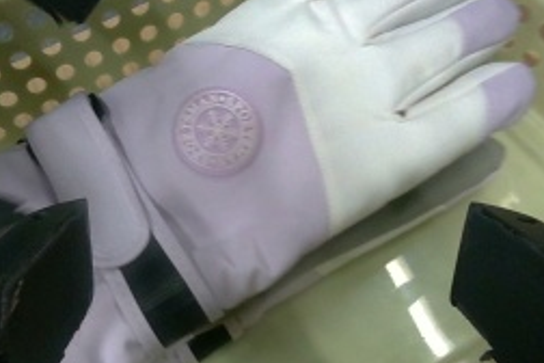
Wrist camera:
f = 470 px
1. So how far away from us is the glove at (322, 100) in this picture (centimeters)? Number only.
16
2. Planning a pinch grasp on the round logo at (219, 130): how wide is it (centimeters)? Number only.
3
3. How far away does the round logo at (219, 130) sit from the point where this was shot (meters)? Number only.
0.16
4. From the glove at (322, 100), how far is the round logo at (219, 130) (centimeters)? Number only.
4
